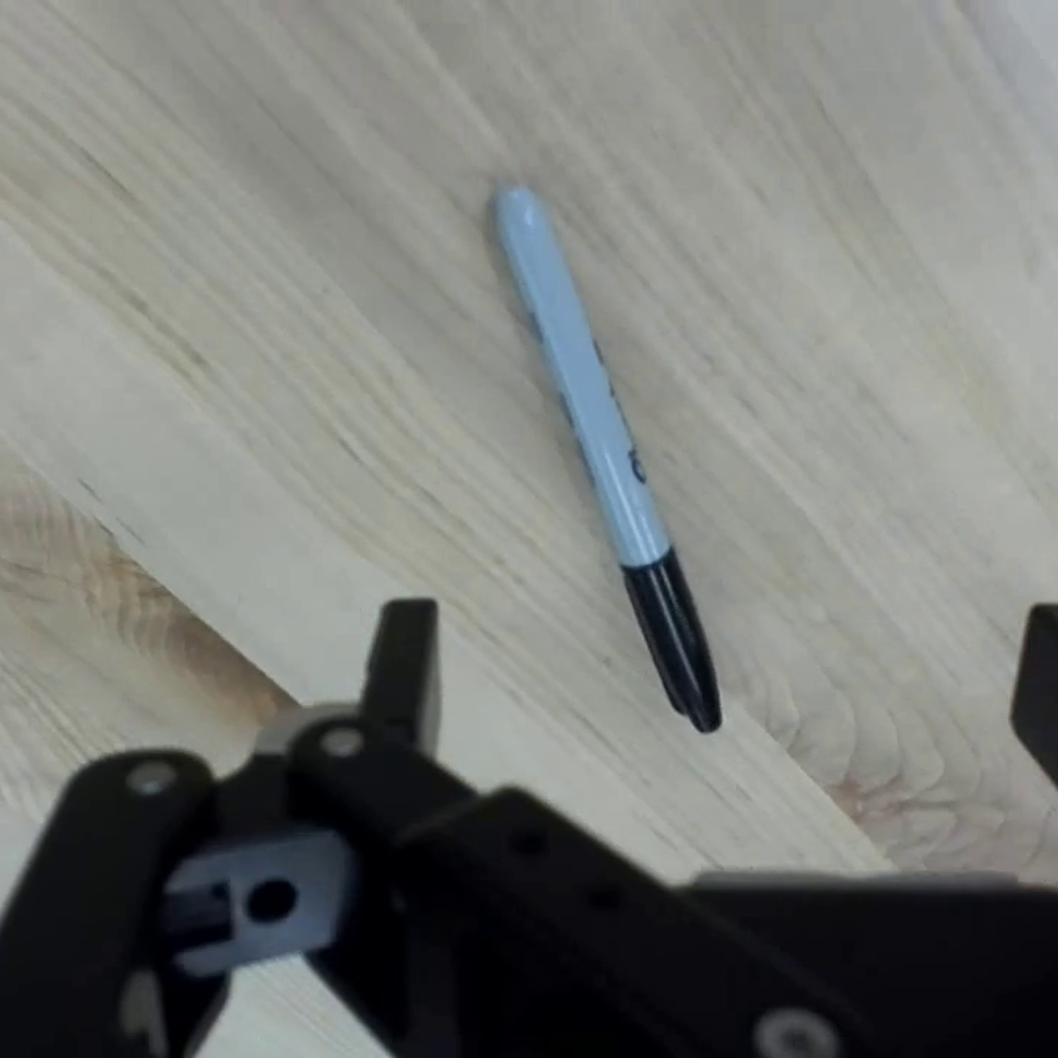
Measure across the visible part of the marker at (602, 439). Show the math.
Real span ≈ 13.6 cm
Endpoints: (511, 187), (709, 731)
Span in pixels = √((709 − 511)² + (731 − 187)²) = 579 px
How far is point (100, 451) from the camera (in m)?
0.251
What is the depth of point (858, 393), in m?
0.240
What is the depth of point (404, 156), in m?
0.222
